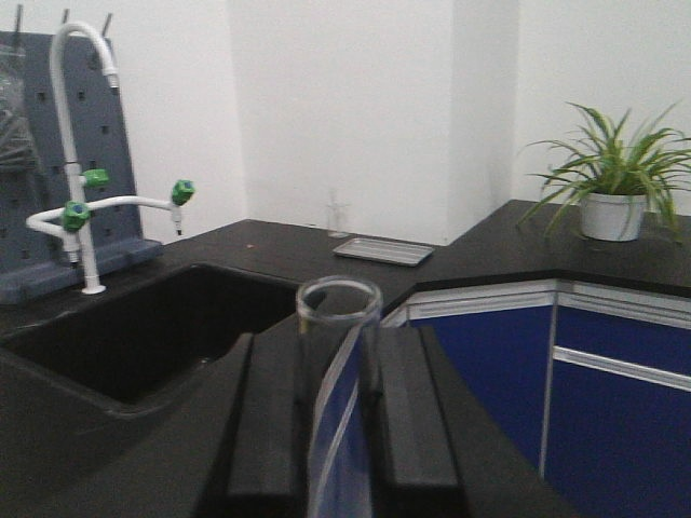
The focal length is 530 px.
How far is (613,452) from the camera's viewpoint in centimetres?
131.5

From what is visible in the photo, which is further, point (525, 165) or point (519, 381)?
point (525, 165)

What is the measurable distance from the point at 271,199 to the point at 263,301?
559 mm

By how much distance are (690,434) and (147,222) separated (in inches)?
55.52

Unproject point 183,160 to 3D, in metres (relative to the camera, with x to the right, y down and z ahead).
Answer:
(-0.430, -0.219, 1.521)

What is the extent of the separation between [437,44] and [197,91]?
0.688m

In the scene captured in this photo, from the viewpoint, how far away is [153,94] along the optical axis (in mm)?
1407

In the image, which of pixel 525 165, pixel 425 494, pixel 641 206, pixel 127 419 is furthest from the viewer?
pixel 525 165

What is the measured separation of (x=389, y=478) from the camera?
7.3 centimetres

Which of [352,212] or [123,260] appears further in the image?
[352,212]

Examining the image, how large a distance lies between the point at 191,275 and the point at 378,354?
1.263 metres

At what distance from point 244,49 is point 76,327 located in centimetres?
95.6

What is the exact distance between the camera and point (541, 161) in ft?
6.277

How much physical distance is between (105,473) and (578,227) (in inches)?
66.54

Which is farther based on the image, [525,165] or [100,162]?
[525,165]

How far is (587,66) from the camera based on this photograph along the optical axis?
69.43 inches

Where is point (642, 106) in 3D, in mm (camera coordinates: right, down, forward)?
(982, -417, 1709)

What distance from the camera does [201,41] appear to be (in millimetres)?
1526

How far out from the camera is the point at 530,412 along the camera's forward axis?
1371mm

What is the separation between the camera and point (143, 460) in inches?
2.86

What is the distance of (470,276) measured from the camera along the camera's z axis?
1.209 metres

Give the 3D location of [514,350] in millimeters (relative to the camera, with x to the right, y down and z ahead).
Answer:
(441, 277, 1310)

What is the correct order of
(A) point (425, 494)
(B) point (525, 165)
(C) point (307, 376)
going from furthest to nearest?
(B) point (525, 165) > (C) point (307, 376) > (A) point (425, 494)
